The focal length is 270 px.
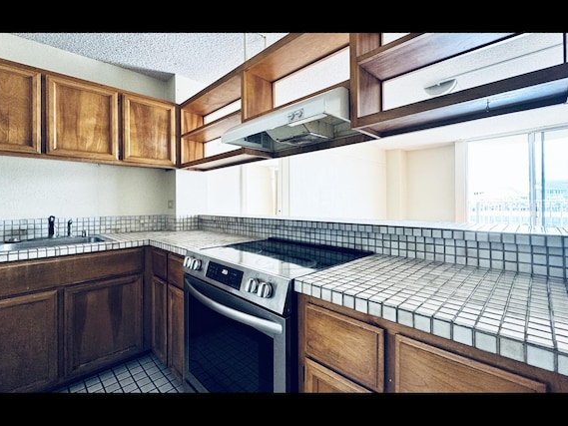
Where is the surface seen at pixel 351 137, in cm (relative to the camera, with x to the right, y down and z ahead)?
(37, -42, 149)

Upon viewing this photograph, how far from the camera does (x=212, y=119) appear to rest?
8.57 ft

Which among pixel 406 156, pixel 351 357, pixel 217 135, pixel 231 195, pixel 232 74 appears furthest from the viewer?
pixel 406 156

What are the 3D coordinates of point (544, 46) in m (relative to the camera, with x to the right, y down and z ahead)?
(1.97, -1.26, 2.05)

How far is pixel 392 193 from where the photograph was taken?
6296 mm

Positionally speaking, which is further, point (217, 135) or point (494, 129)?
point (494, 129)

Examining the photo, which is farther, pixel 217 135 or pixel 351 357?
pixel 217 135

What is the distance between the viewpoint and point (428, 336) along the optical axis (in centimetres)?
68

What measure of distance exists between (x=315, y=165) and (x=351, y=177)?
1257 millimetres

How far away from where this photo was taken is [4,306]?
1.39 metres

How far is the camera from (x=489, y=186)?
490cm

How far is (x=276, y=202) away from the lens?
398 cm

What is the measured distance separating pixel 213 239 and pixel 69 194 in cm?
127

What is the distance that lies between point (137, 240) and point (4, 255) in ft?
2.11

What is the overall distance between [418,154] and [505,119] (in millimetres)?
2329

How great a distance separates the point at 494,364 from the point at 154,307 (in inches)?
74.7

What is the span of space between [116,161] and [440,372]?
2.28m

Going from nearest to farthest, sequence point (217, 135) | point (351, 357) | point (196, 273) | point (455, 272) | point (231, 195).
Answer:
point (351, 357), point (455, 272), point (196, 273), point (217, 135), point (231, 195)

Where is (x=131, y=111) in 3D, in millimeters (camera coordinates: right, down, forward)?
(-1190, -793, 2087)

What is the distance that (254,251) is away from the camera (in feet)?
4.84

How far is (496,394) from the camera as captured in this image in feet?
1.80

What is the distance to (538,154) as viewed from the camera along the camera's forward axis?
13.9 feet
